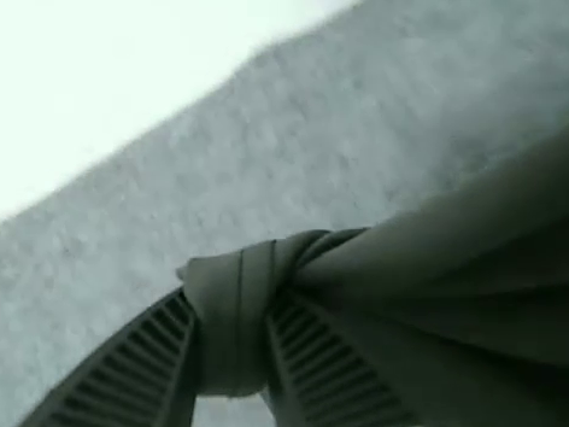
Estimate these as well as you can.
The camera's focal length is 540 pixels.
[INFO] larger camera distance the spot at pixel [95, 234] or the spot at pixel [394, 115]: the spot at pixel [95, 234]
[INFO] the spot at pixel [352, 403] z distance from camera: 9 cm
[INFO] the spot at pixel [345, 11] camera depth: 32 cm
